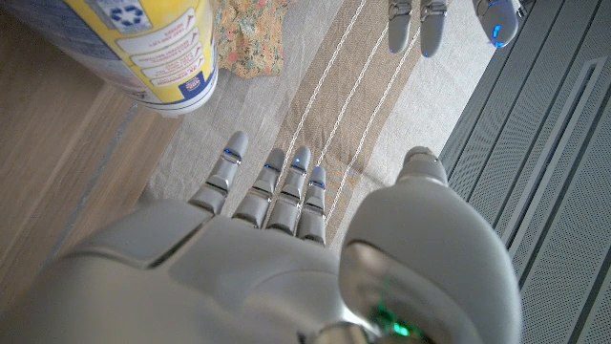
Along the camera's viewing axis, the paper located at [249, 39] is 45.0 centimetres out.
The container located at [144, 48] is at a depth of 12.1 centimetres.
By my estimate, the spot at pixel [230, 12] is 36.7 centimetres from the camera.
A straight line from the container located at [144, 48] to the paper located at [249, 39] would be 38.9 centimetres long.
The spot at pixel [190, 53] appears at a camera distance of 15.1 centimetres.
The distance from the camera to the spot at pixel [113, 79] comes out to 15.5 centimetres.
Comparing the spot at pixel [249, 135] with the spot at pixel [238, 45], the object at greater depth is the spot at pixel [249, 135].
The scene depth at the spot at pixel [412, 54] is 75.6 centimetres.
